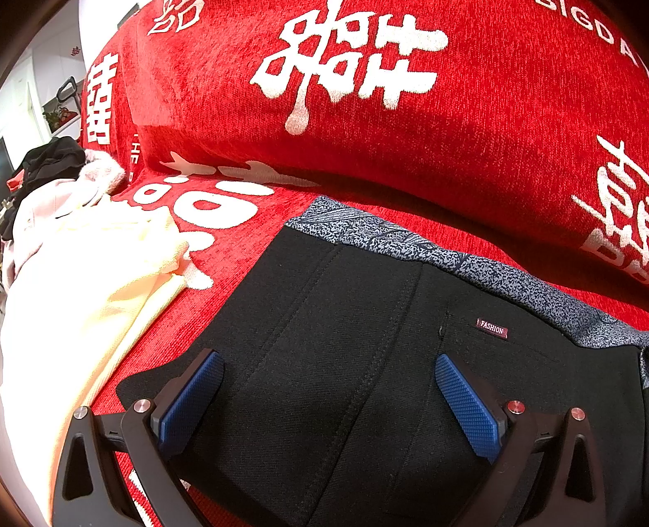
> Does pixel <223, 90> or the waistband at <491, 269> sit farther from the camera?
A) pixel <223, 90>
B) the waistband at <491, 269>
A
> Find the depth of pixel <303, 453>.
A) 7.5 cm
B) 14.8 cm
A
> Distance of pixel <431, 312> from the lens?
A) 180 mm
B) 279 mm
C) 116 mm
C
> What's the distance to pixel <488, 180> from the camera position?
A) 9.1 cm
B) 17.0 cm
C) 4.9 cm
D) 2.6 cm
B
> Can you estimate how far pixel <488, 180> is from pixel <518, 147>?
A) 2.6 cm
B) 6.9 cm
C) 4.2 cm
C
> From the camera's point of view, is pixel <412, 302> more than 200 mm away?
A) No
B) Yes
A
